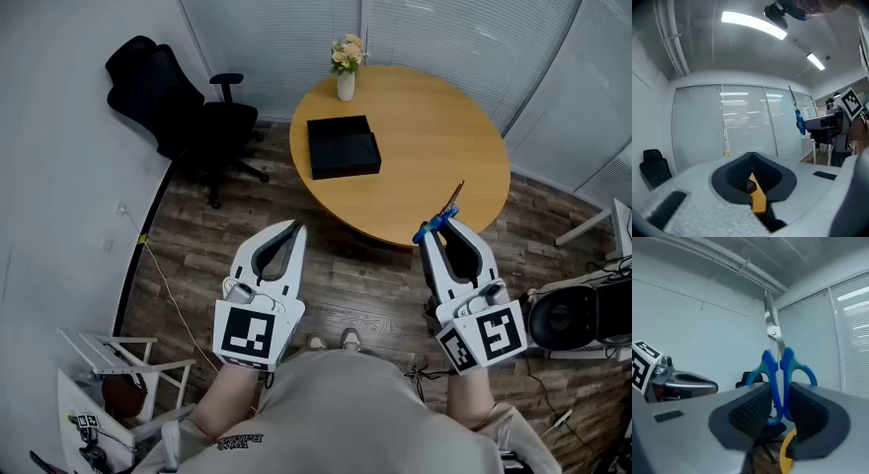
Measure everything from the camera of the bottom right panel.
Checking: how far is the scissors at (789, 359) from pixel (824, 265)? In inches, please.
79.9 inches

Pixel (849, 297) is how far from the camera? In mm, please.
755 millimetres

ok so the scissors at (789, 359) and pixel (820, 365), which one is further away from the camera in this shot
pixel (820, 365)

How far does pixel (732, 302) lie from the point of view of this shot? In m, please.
1.748 metres

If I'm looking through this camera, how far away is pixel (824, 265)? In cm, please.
96.4 centimetres

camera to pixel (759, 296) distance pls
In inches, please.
80.8 inches

